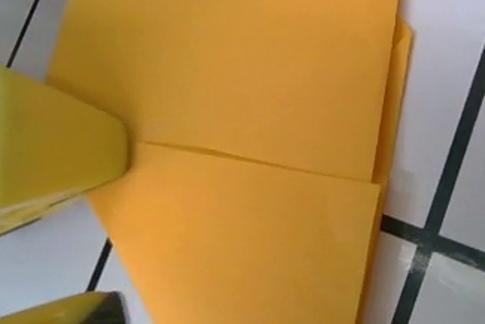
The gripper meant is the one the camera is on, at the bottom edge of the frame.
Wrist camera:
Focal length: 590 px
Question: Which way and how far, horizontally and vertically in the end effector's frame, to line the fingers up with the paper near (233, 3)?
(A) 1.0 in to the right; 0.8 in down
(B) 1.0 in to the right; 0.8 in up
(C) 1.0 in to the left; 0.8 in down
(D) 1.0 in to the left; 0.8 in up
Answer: D

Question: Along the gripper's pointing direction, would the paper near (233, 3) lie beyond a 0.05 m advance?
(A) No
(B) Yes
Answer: B

